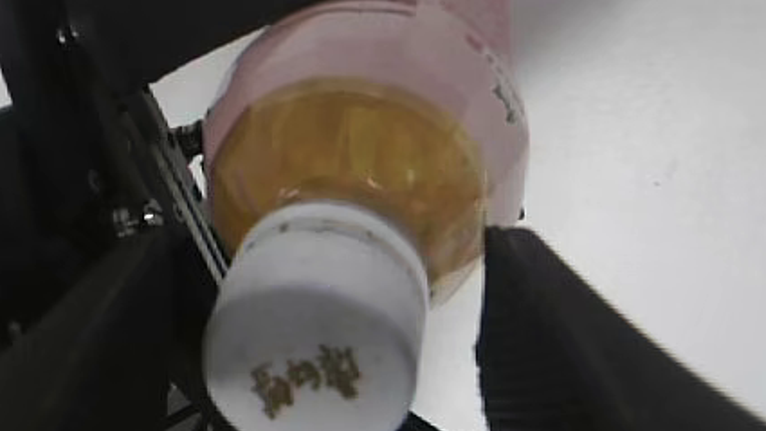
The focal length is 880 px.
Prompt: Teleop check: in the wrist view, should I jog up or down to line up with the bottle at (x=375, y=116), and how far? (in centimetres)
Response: up: 1.6 centimetres

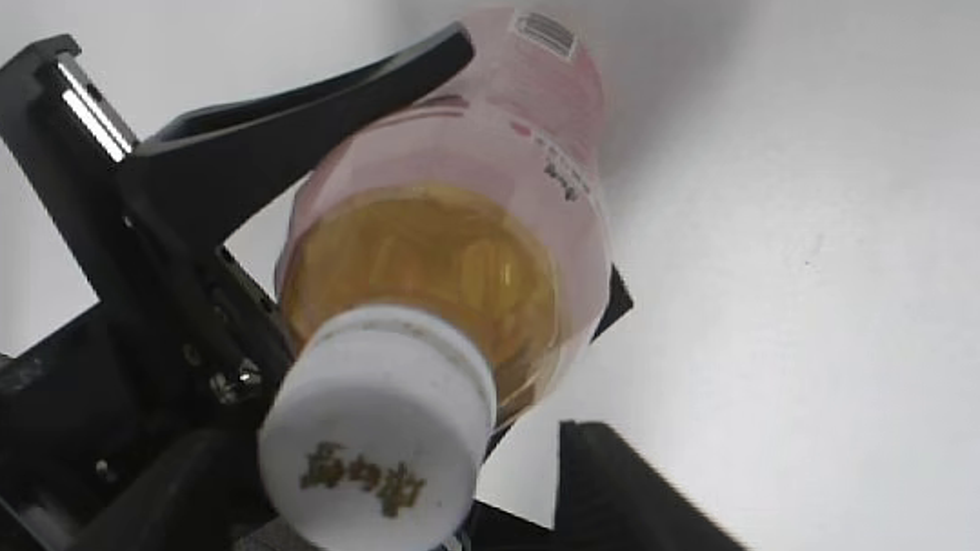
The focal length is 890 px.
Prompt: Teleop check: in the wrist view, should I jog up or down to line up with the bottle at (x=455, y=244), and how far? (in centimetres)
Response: up: 2.7 centimetres

